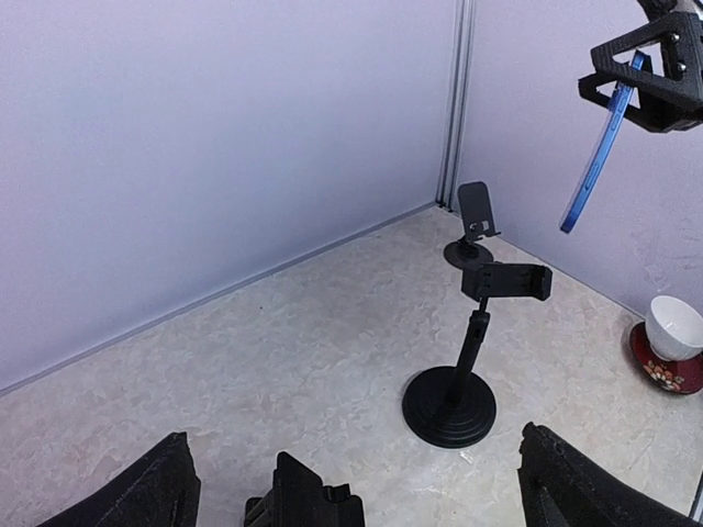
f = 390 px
Q1. How much farther from the camera is point (569,174) than point (192,321)?
A1. Close to 0.119 m.

Q2. I need to know if point (580,69) is closer than 0.3 m to the camera. Answer yes or no.
A2. no

Q3. Tell me the distance from the viewpoint to point (157,303).
A3. The depth is 0.556 m.

Q4. Range to point (153,324)?
A4. 0.546 m, roughly.

